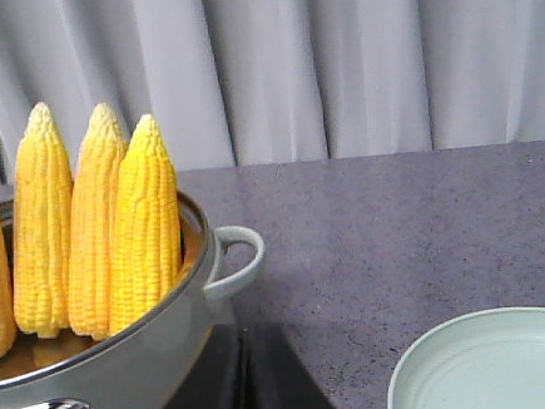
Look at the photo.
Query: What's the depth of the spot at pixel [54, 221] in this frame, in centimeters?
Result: 45.6cm
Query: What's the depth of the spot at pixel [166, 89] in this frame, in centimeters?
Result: 78.7cm
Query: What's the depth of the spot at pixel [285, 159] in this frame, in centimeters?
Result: 82.5cm
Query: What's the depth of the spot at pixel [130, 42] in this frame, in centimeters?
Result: 77.4cm
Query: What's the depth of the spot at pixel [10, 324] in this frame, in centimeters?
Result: 45.1cm
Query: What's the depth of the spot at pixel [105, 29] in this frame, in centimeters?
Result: 76.4cm
